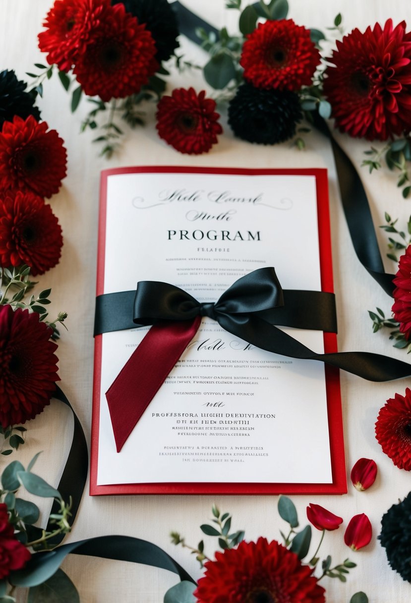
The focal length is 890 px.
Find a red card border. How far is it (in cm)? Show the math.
Location: (328, 346)
Endpoints: (232, 168), (232, 494)
Size in pixels = 494 - 168 = 326 px
Actual size ≈ 20.9 cm
Distance from the camera = focal length * actual size / size in pixels = 890 * 20.9 / 326 = 57.1 cm
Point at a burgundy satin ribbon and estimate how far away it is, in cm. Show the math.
Location: (146, 374)
Endpoints: (114, 436), (197, 316)
Size in pixels = sqrt((197 - 114)^2 + (436 - 316)^2) = 146 px
Actual size ≈ 9.5 cm
Distance from the camera = focal length * actual size / size in pixels = 890 * 9.5 / 146 = 57.9 cm
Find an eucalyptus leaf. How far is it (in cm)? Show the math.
Location: (37, 485)
Endpoints: (17, 474), (60, 498)
Size in pixels = sqrt((60 - 17)^2 + (498 - 474)^2) = 49 px
Actual size ≈ 2.7 cm
Distance from the camera = focal length * actual size / size in pixels = 890 * 2.7 / 49 = 49.0 cm
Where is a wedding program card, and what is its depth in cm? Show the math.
Location: (218, 370)
Endpoints: (206, 169), (230, 493)
Size in pixels = sqrt((230 - 206)^2 + (493 - 169)^2) = 325 px
Actual size ≈ 21.3 cm
Distance from the camera = focal length * actual size / size in pixels = 890 * 21.3 / 325 = 58.3 cm
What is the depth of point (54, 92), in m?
0.664
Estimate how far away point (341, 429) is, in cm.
57.3
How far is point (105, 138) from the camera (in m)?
0.647
